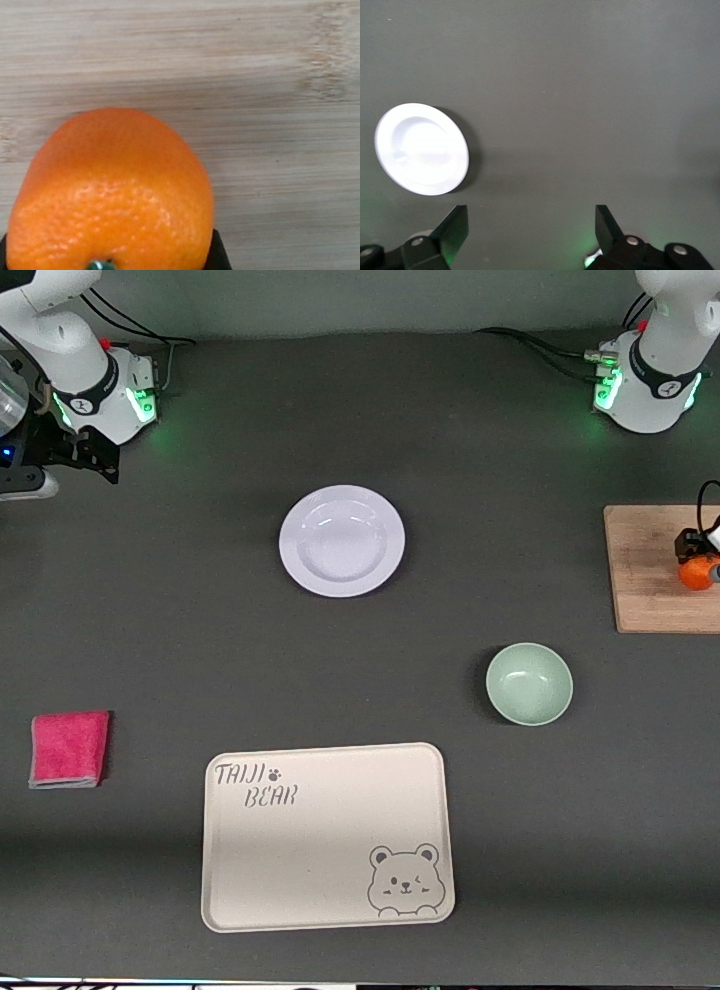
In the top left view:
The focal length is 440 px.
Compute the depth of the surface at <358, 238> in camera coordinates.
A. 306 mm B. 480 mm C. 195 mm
C.
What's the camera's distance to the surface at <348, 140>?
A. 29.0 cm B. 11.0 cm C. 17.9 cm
C.
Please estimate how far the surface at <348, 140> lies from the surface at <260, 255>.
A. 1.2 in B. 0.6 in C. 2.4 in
C.
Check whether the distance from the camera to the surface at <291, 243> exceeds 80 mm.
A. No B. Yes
B.
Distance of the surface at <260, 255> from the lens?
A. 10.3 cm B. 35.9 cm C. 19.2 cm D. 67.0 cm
C.
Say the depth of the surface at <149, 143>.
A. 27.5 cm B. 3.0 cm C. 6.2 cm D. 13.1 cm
D.
